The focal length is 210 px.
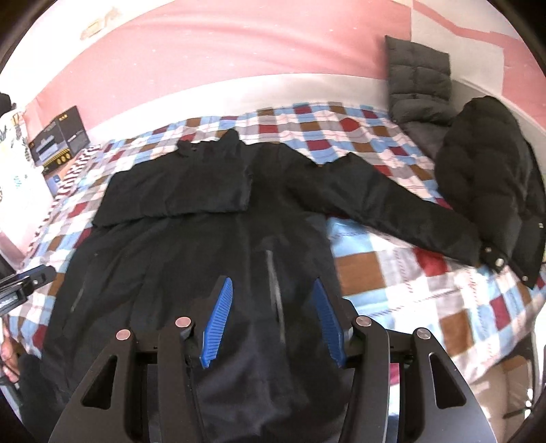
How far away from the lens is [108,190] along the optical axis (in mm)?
409

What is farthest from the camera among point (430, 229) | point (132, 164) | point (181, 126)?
point (181, 126)

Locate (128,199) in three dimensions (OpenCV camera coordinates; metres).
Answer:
(-0.302, -0.065, 0.368)

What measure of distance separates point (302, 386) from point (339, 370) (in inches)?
1.61

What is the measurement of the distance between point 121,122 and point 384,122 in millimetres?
1202

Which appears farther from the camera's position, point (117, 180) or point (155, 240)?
point (117, 180)

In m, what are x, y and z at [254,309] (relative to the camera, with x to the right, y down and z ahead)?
(-0.020, 0.096, 0.240)

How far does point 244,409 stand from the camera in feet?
0.492

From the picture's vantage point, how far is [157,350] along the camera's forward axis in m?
0.061

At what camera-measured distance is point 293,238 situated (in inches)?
12.48

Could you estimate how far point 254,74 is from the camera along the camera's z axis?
0.675 metres

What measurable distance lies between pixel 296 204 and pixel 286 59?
682mm

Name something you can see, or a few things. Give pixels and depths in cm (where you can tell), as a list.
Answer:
- pocket zip [275, 290]: 26.1 cm
- black puffer coat [488, 177]
- grey quilted garment [420, 78]: 56.3 cm

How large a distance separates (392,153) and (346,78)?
0.427m

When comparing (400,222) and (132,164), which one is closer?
(400,222)

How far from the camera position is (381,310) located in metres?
0.252

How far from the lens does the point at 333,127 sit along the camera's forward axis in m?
0.679

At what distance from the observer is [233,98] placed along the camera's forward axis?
74.6 cm
